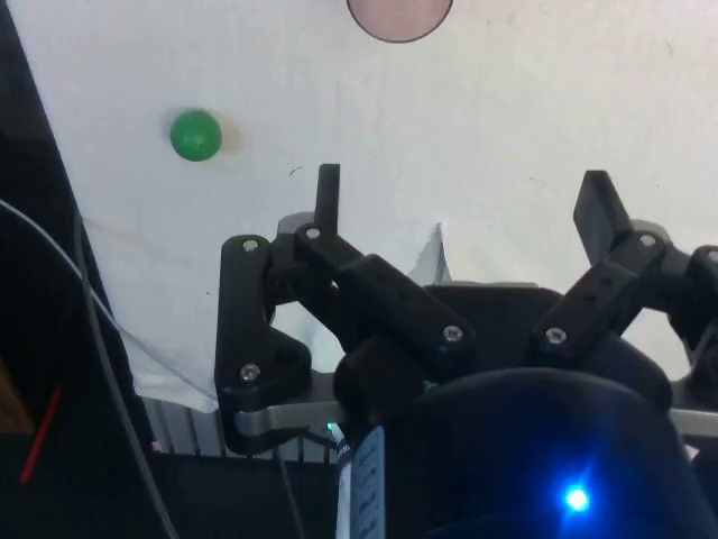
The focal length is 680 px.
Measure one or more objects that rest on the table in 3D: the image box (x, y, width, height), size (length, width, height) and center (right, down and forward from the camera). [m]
1. green ball: [171, 110, 51, 52]; [0.039, 0.032, 0.042]; [-0.142, -0.121, 0.608] m

